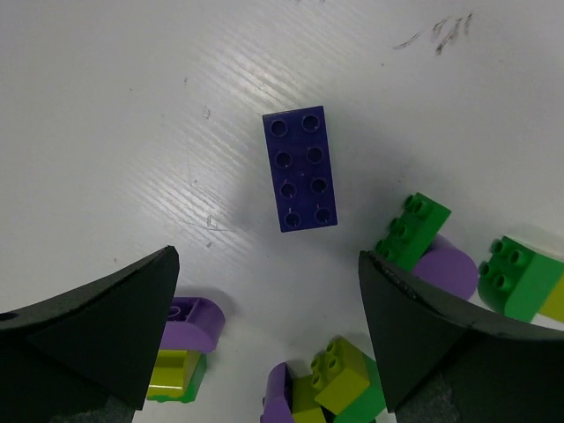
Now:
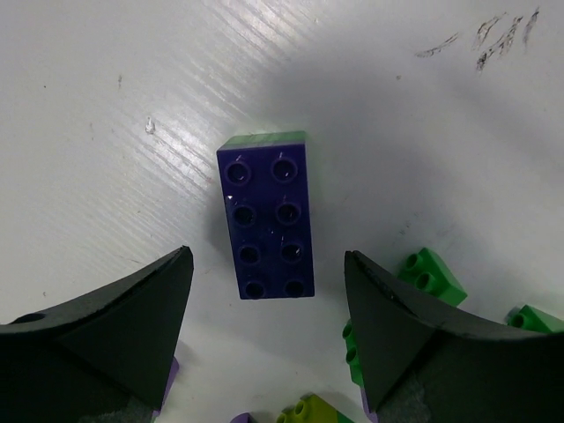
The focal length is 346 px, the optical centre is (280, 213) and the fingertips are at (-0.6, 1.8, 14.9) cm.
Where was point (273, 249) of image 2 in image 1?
[305, 185]
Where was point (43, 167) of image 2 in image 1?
[124, 152]
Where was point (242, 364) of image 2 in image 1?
[279, 311]
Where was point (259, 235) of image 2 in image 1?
[295, 176]
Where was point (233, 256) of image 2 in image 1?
[275, 195]
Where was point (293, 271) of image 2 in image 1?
[321, 201]
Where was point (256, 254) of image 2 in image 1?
[294, 189]
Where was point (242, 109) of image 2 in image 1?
[275, 95]
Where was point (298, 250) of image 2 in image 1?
[323, 184]
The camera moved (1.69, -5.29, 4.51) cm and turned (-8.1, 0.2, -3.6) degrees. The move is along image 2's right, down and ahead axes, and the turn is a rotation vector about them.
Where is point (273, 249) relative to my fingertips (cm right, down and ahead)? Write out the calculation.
In image 1: (305, 185)
Lens distortion: small
Without the rotation = (305, 185) rotated by (8.1, -0.2, 3.6) degrees = (308, 137)
Parallax in y = 137 − 249 = -112 px
Pixels from centre = 137 − 213 = -76 px
Depth = (focal length × move down − pixels from centre × move ahead) / parallax = (346 × (-5.29) − (-76) × 4.51) / (-112) = (-1830.34 − (-342.76)) / (-112) = -1487.58 / (-112) = 13.3 cm
Right of the camera = (x − centre x) × depth / focal length = (273 − 280) × 13.3 / 346 = -0.3 cm
Down from the camera = (y − centre y) × depth / focal length = (249 − 213) × 13.3 / 346 = 1.4 cm
Offset = (right, down, depth) − fingertips = (-0.3, 1.4, 13.3) − (-0.6, 1.8, 14.9) = (0.3, -0.4, -1.6) cm
Between the fingers? maybe
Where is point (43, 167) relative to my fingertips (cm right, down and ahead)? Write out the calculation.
In image 1: (124, 152)
Lens distortion: small
Without the rotation = (124, 152) rotated by (8.1, -0.2, 3.6) degrees = (122, 90)
Parallax in x = 122 − 43 = 79 px
Pixels from centre = 122 − 280 = -158 px
Depth = (focal length × move right − pixels from centre × move ahead) / parallax = (346 × 1.69 − (-158) × 4.51) / 79 = (584.74 − (-712.58)) / 79 = 1297.32 / 79 = 16.4 cm
Right of the camera ≈ -11.4 cm
Down from the camera ≈ -2.2 cm
Offset = (right, down, depth) − fingertips = (-11.4, -2.2, 16.4) − (-0.6, 1.8, 14.9) = (-10.8, -4.0, 1.5) cm
Between the fingers? no
